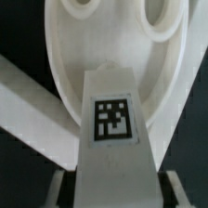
In this picture, how far from the camera is point 174,37 in meters? A rough figure will do. Leave out the unit.
Answer: 0.12
How much more distant from the viewpoint is the seat at pixel 112,51 than point 107,73 in meters? A rough figure will do. Leave out the unit.
Answer: 0.04
camera distance: point 98,163 less than point 8,110?
Answer: yes
Measure how far the seat at pixel 112,51 and point 31,78 are from each other. Use meters. A rough figure will do. Leave out the unit.
Answer: 0.08
Give me the depth of point 31,78. Use meters. A rough figure will do. Leave out the unit.
Answer: 0.14
Work out how far point 202,47 is from the camera's viewpoint. Use meters. A rough figure will do. Leave out the unit.
Answer: 0.12
Please report the distance between the lens and point 84,59. Use meters. A rough figure will do. Leave out the unit.
Answer: 0.14
how far between point 107,73 and point 98,163
Use meters. A rough figure will do. Leave out the unit.
Answer: 0.04
